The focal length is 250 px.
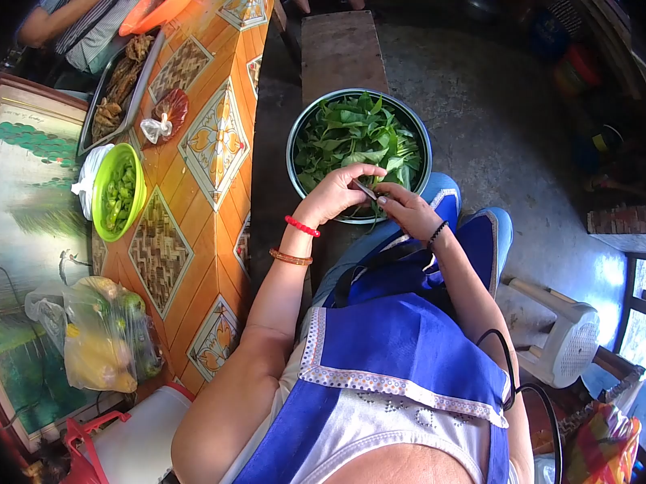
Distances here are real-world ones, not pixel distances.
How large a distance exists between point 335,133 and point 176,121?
0.307m

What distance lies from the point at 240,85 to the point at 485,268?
1.962 ft

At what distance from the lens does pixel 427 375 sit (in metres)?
0.180

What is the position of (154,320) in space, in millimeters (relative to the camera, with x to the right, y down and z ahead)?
(-321, 146, 372)

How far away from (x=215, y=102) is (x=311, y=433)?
447 millimetres

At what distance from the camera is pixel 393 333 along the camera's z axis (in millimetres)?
199

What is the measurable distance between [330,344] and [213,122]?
359 mm

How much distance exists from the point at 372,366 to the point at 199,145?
0.384 m

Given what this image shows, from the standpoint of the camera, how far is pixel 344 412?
6.24 inches

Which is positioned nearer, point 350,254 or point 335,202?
point 335,202

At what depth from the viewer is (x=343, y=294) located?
385 mm

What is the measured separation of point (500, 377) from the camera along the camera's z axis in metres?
0.187

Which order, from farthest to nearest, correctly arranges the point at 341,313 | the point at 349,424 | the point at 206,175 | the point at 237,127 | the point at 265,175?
1. the point at 265,175
2. the point at 237,127
3. the point at 206,175
4. the point at 341,313
5. the point at 349,424

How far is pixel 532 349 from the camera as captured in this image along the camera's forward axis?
85.7 cm

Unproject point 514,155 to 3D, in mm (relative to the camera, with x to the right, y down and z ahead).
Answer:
(894, -417, 856)

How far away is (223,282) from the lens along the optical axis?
14.11 inches

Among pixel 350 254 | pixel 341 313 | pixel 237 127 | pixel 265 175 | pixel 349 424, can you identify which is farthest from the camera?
pixel 265 175

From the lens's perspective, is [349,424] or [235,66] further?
[235,66]

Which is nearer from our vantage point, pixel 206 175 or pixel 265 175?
pixel 206 175

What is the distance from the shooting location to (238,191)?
40.0cm

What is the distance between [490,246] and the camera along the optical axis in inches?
16.83

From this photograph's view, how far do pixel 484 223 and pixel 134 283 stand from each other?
72.8 cm

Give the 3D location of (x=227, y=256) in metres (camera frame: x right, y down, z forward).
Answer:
(-0.151, 0.022, 0.373)
